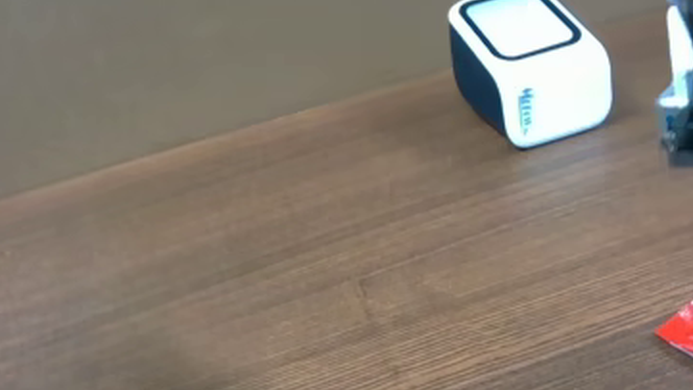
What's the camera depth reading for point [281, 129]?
around 59.1 cm
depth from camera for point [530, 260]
around 37.1 cm
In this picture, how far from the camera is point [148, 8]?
around 54.4 cm
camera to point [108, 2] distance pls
around 53.3 cm
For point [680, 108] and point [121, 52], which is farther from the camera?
point [121, 52]
